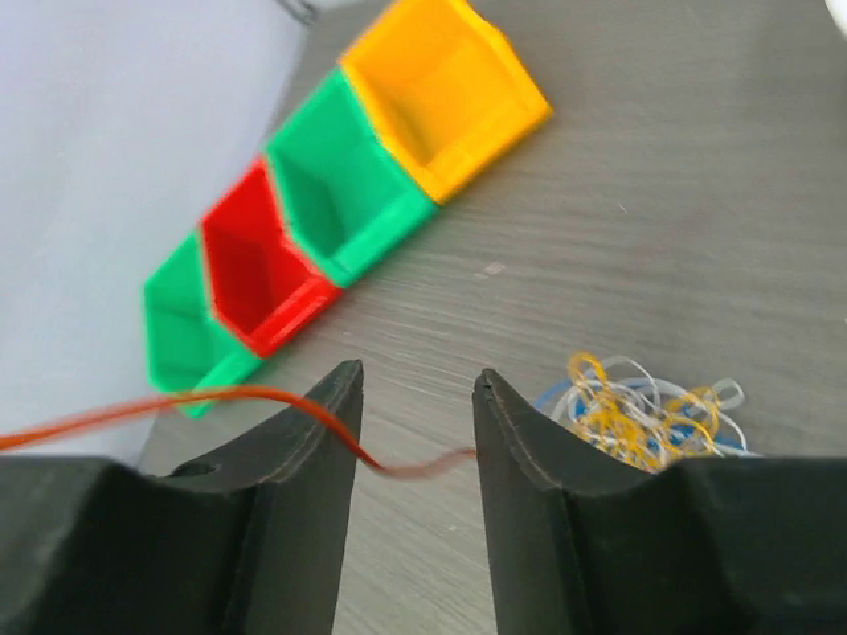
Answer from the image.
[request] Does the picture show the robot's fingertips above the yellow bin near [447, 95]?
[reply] No
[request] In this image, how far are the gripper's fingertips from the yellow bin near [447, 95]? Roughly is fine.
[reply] About 17 inches
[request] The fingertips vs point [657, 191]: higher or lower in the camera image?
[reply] Lower
